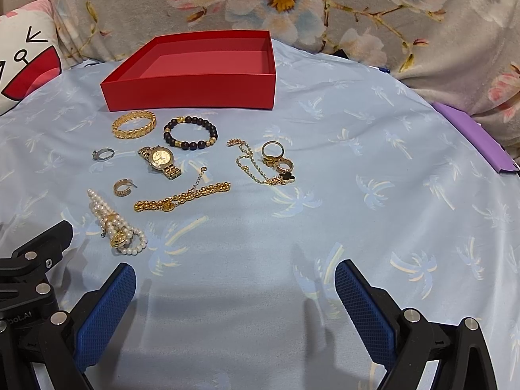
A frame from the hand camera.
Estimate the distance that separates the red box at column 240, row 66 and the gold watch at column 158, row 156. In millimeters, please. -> 276 millimeters.
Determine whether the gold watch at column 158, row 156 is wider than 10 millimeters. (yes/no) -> Yes.
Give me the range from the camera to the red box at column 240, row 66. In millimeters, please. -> 394 millimeters.
